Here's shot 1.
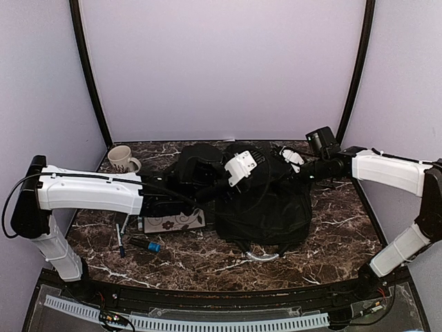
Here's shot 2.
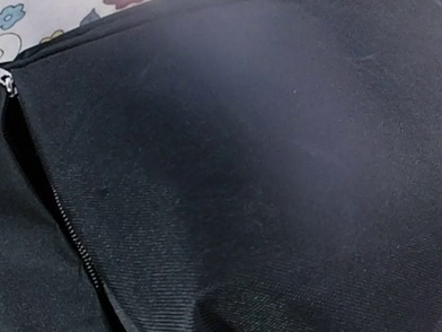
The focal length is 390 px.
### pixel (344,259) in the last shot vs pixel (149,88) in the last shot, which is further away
pixel (149,88) in the last shot

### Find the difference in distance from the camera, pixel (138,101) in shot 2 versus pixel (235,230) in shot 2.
2.8 centimetres

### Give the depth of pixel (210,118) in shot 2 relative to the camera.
14.5 centimetres

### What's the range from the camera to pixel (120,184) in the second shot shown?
12.6 centimetres

